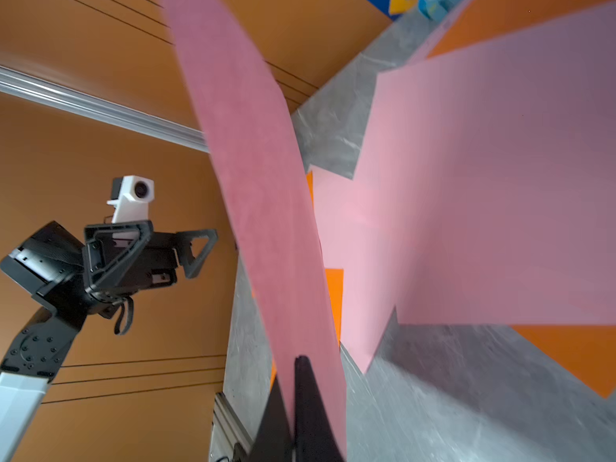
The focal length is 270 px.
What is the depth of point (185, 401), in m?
0.783
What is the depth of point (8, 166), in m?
0.643
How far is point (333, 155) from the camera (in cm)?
49.1
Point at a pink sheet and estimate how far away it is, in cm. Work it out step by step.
Location: (501, 200)
Edges: (489, 41), (532, 324)
Size in the image = sqrt((532 - 489)**2 + (324 - 41)**2) = 286 px
True size ~ 26.2 cm
Depth = focal length * true size / size in the image = 270 * 26.2 / 286 = 24.7 cm
